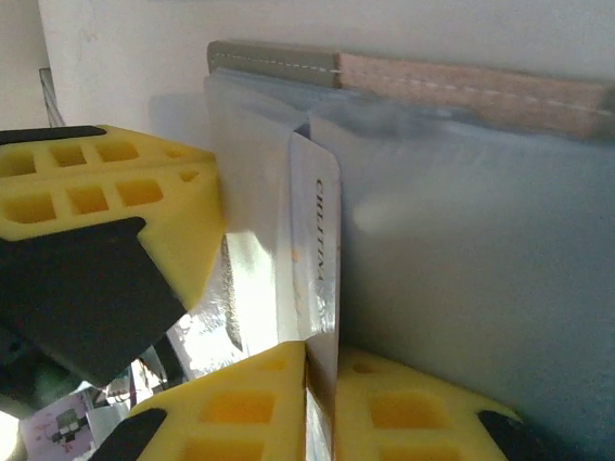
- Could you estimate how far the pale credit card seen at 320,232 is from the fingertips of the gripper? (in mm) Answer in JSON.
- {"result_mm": 32}
